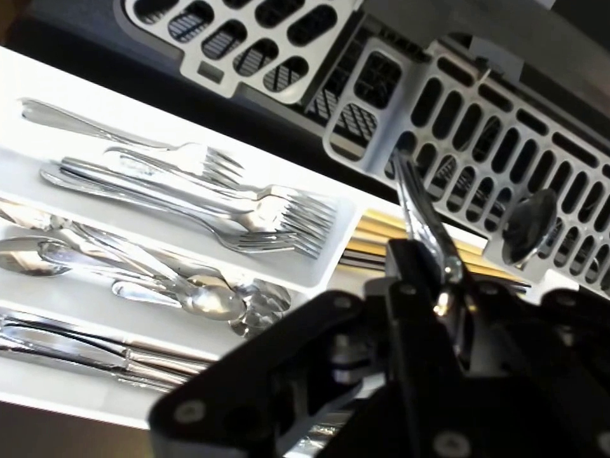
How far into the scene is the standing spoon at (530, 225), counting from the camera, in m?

0.214 m

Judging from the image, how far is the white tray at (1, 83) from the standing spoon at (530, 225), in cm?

34.6 cm

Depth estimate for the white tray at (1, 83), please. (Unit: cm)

33.1 cm

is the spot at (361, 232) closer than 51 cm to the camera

yes

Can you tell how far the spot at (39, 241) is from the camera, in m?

0.389 m

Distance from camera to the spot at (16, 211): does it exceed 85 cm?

no

